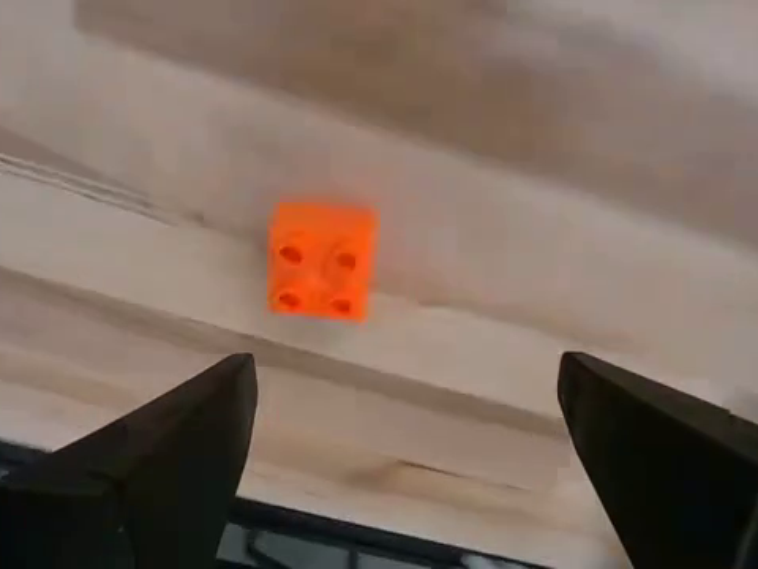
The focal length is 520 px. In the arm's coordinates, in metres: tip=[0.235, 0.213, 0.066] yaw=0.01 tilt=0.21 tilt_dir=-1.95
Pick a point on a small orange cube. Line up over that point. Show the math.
Small orange cube: at (321, 258)
Spot straight below the gripper: (415, 235)
Offset right in the image ≈ -0.027 m
Offset up in the image ≈ 0.002 m
Image right, in the arm's axes = (cos(yaw), sin(yaw)) = (cos(0.01), sin(0.01)) = (1.000, 0.010)
Image up, in the arm's axes = (-sin(yaw), cos(yaw)) = (-0.010, 1.000)
Move = offset right * image right + offset up * image up = -0.027 * (1.000, 0.010) + 0.002 * (-0.010, 1.000) = (-0.027, 0.002) m
Goal = tip + move = (0.235, 0.213) + (-0.027, 0.002) = (0.208, 0.215) m
Length of the move = sqrt((-0.027)^2 + 0.002^2) = 0.027 m
Lined up before the move (within 0.02 m)? 0.027 >= 0.02, so no
